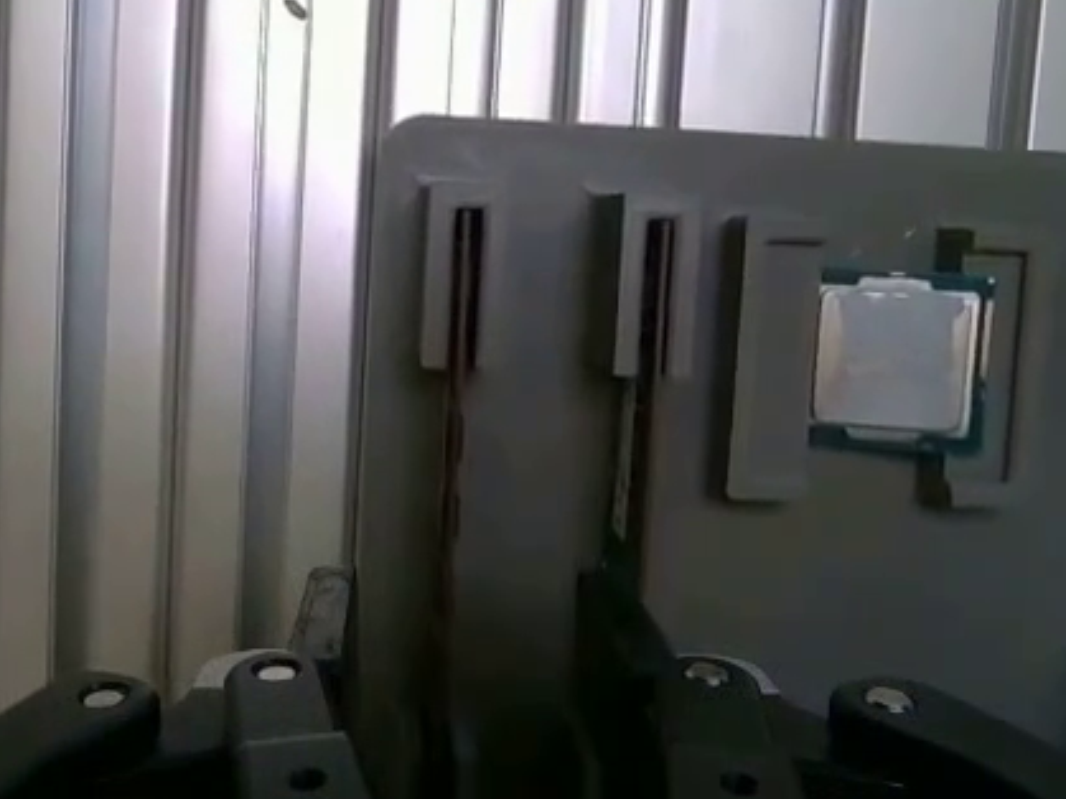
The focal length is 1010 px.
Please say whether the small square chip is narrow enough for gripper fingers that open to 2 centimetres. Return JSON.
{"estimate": false}

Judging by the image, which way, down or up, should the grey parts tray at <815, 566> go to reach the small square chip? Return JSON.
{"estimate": "up"}

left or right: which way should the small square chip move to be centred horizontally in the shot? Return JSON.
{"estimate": "left"}

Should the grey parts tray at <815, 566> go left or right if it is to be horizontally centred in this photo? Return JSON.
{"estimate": "left"}

